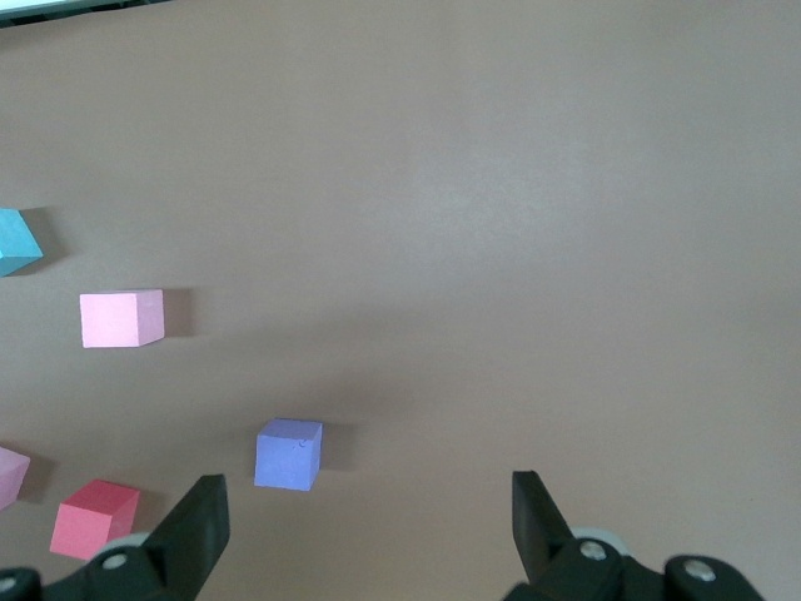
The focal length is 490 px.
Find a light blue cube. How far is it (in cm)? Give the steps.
Pixel: (288, 443)
Edge pixels: (285, 487), (291, 420)
Span in the image = sqrt((291 - 285)^2 + (487 - 420)^2) = 67 px
True span: about 7.6 cm
Distance from the camera = focal length * true span / span in the image = 490 * 7.6 / 67 = 55.6 cm
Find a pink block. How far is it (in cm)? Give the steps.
Pixel: (95, 516)
Edge pixels: (59, 512), (131, 529)
Span in the image = sqrt((131 - 59)^2 + (529 - 512)^2) = 74 px
True span: about 8.2 cm
Distance from the camera = focal length * true span / span in the image = 490 * 8.2 / 74 = 54.3 cm
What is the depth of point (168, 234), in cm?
57.3
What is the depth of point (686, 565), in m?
0.098
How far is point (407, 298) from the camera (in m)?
0.576
